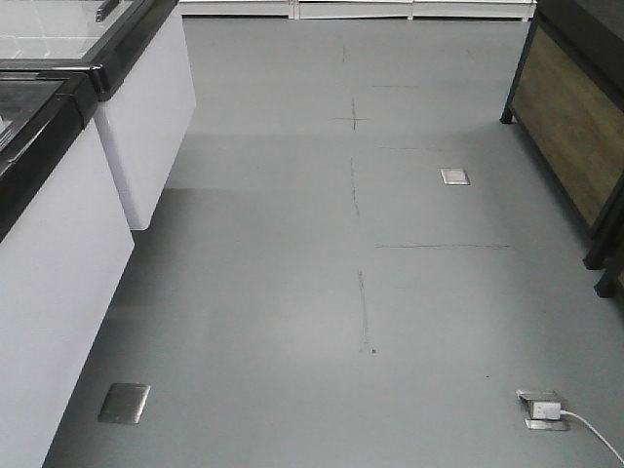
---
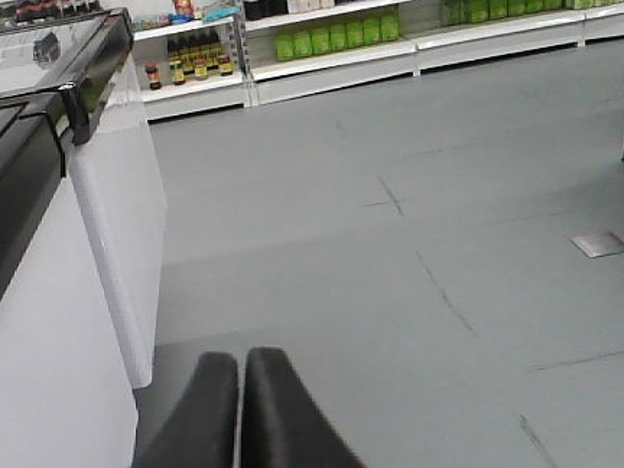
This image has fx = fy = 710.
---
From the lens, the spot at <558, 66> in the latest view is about 3.71 metres away.
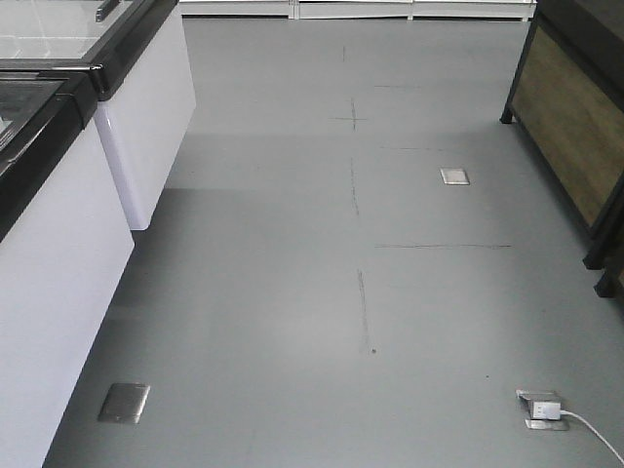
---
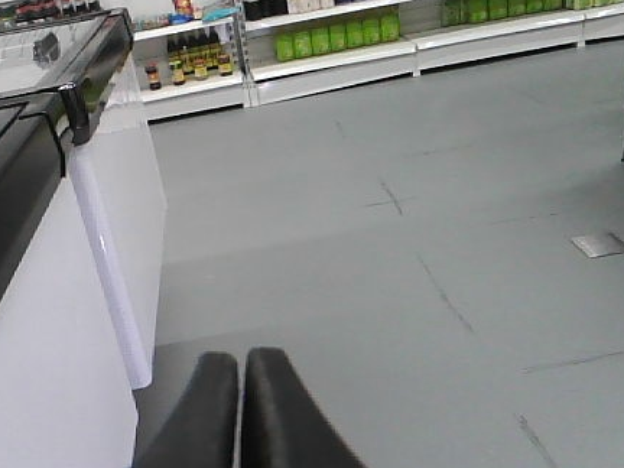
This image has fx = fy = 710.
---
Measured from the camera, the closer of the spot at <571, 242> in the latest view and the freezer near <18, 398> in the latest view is the freezer near <18, 398> in the latest view.
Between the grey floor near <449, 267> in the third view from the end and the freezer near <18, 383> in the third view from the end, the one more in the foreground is the freezer.
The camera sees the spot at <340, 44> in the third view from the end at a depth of 4.00 metres.
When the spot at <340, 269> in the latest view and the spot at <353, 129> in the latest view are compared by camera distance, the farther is the spot at <353, 129> in the latest view.
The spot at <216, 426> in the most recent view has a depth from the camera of 0.09 metres.
